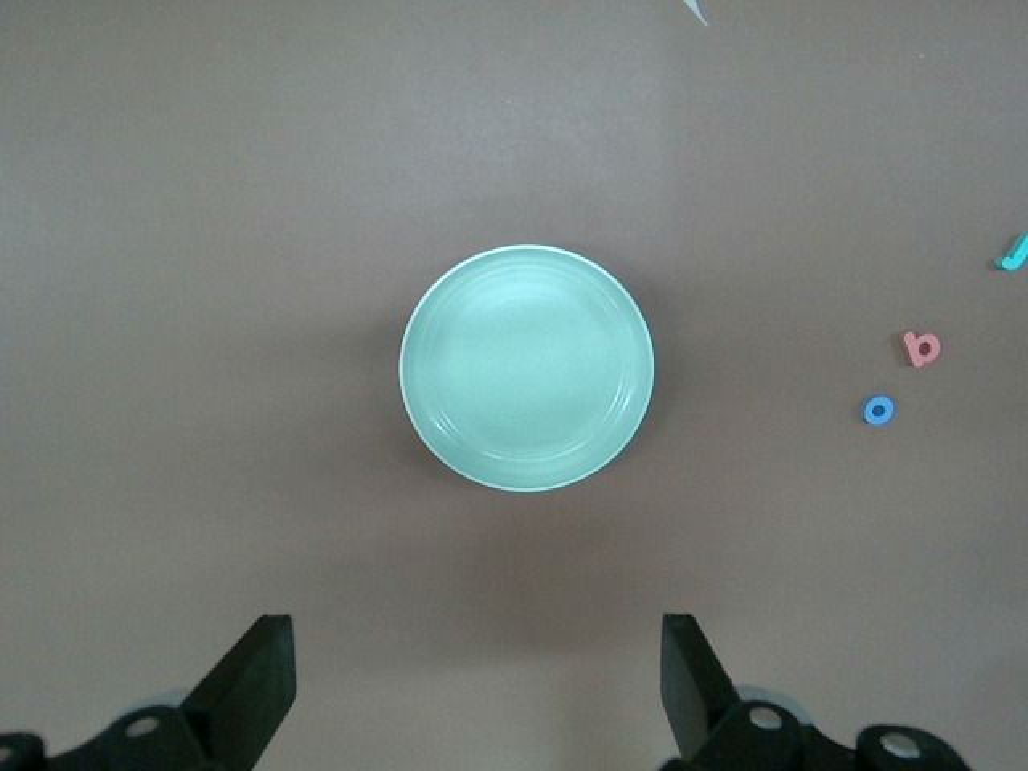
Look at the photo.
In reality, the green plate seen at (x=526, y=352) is 19.7 centimetres wide.
